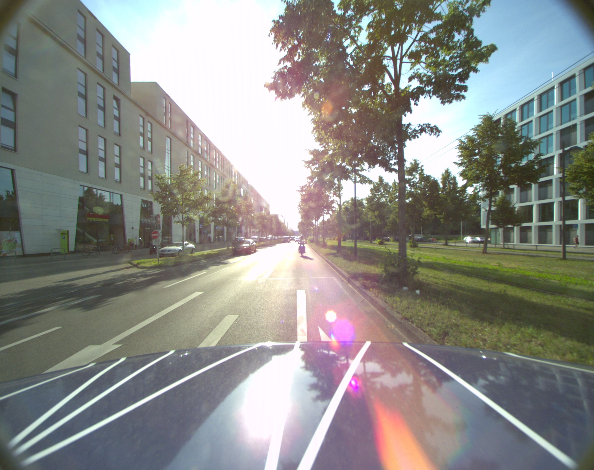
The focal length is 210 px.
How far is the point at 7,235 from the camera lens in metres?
15.7

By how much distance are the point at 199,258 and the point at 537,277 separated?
61.6 feet

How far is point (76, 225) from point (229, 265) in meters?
19.2

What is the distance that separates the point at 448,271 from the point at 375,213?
84.0 ft

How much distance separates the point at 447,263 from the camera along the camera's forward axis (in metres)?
11.5

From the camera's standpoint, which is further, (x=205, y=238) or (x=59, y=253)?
(x=205, y=238)

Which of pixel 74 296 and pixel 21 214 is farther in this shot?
pixel 21 214

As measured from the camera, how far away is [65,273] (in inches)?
450

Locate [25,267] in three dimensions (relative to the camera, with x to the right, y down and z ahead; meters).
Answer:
(-16.95, 1.87, 12.98)

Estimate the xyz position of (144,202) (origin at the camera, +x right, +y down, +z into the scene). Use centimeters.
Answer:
(-2178, -496, 2956)

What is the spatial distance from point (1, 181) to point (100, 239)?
9.18 metres

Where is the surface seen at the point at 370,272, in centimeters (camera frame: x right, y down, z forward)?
(303, 144, 869)

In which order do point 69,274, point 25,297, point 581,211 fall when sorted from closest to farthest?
point 25,297, point 69,274, point 581,211

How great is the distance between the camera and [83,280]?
30.1 feet

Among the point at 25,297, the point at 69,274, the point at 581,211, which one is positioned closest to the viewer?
the point at 25,297

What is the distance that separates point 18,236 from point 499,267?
32311 millimetres

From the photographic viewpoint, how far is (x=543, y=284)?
650 centimetres

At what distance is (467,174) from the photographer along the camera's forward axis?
54.9 feet

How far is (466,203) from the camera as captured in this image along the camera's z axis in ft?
108

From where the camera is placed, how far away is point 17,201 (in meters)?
16.3

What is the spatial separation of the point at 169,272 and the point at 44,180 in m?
17.6

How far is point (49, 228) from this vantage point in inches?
717

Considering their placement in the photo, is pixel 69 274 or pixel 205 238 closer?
pixel 69 274
